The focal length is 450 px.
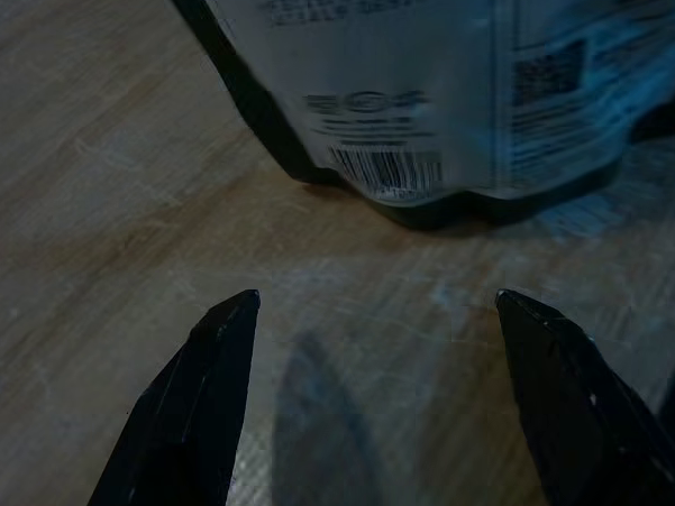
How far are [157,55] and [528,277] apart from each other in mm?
226

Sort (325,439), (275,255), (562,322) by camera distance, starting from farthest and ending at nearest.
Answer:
1. (275,255)
2. (325,439)
3. (562,322)

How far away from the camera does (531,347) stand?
0.09 metres

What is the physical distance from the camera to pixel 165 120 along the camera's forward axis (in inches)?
8.20

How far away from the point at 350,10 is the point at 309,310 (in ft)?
0.27

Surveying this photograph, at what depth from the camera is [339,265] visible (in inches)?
5.61

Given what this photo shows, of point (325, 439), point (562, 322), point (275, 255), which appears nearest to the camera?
point (562, 322)

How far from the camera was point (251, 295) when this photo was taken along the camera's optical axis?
10.5cm

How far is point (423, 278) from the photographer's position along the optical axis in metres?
0.13

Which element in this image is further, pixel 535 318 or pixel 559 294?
pixel 559 294

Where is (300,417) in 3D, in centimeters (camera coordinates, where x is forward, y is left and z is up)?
(11.8, 0.9, -4.3)

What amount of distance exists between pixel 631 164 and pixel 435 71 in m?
0.08

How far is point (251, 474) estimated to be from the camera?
4.45 inches

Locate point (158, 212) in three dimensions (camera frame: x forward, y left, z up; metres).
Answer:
(0.175, 0.068, 0.015)

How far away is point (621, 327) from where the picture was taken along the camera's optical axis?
111 millimetres

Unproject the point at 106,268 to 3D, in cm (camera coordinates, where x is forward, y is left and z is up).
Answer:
(16.5, 8.3, -0.6)

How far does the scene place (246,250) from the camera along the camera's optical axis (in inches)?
6.08

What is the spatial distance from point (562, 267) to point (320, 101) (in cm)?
7.9

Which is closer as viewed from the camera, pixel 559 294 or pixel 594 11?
pixel 594 11

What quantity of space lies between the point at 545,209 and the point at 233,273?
0.326ft

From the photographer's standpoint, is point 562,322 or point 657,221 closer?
point 562,322

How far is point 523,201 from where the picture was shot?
0.13 m

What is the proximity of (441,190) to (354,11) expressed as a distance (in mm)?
54
